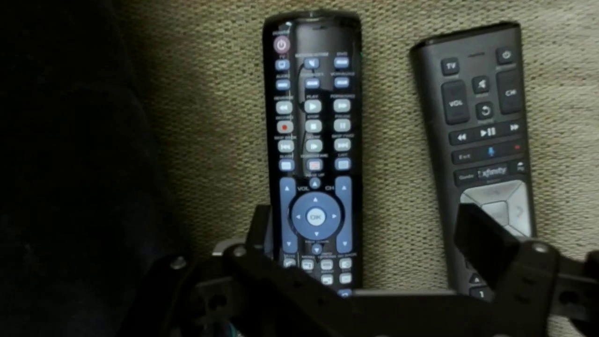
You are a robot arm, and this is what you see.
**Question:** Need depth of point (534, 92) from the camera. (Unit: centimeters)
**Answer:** 18.9cm

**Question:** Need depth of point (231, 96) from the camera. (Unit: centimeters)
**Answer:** 18.5cm

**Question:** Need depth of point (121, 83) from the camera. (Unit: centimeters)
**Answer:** 13.3cm

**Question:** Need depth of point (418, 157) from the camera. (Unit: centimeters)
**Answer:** 19.2cm

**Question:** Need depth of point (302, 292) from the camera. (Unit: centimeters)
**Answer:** 8.7cm

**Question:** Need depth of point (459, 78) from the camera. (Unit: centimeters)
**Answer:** 16.5cm

